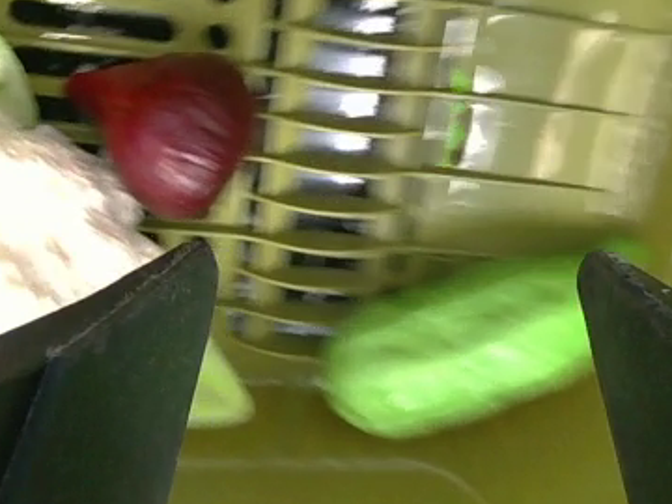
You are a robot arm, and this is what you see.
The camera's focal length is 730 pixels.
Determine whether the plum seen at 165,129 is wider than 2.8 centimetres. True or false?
True.

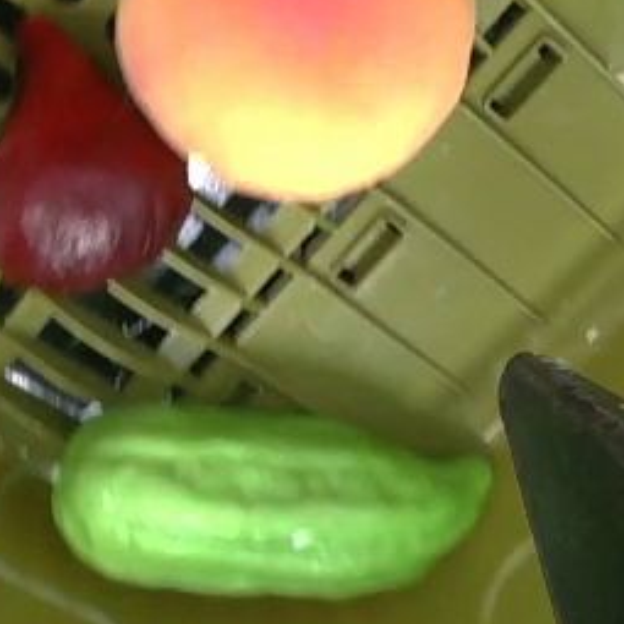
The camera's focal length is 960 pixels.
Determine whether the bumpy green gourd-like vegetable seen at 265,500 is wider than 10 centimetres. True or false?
False.

